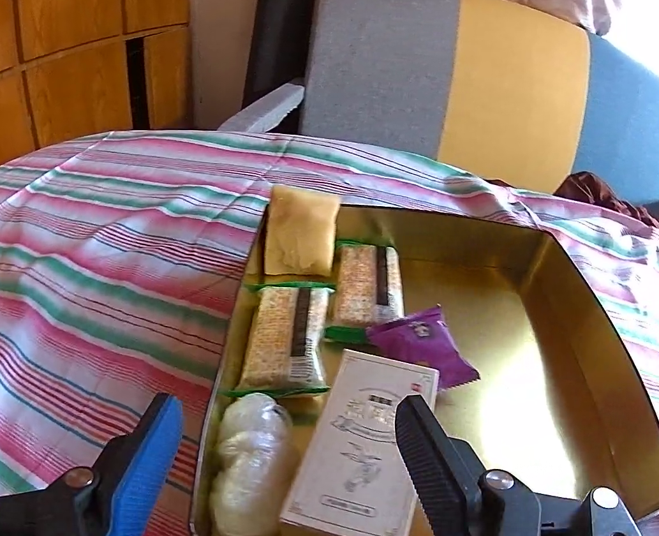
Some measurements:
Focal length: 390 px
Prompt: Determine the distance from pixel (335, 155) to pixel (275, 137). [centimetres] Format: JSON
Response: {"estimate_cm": 9.2}

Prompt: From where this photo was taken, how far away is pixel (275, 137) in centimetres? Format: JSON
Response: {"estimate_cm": 53.2}

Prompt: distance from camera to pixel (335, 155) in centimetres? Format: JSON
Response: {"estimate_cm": 51.5}

